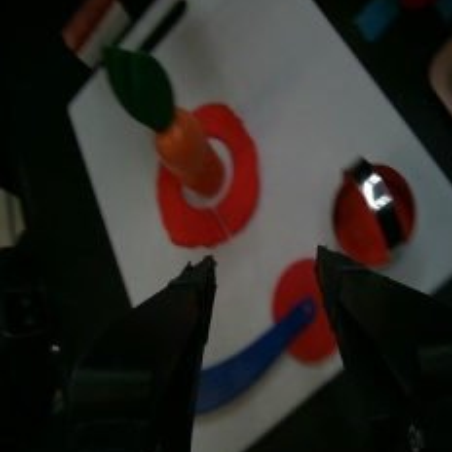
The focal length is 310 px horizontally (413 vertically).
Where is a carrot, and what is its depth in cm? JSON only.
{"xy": [186, 147], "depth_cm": 24.0}
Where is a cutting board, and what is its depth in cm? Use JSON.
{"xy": [371, 119], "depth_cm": 25.9}
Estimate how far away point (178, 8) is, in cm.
36.9
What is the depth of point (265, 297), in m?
0.267
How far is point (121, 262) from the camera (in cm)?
33.4
